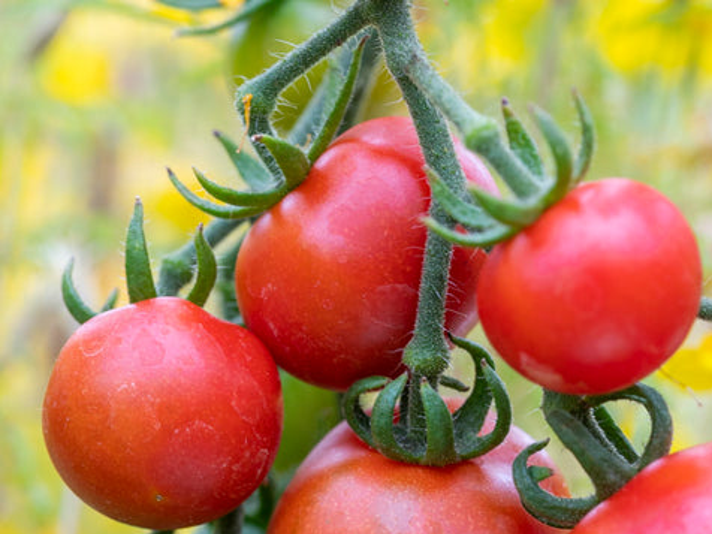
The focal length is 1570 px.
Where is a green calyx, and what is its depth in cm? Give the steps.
Pixel: (274, 150)
Edges: (207, 213), (367, 39)
Size in the image = sqrt((367 - 207)**2 + (213 - 39)**2) = 236 px
Physical size ~ 4.8 cm
Depth = focal length * physical size / size in the image = 1570 * 4.8 / 236 = 31.9 cm
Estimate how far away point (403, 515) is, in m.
0.307
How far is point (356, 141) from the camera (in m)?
0.321
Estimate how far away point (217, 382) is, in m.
0.304
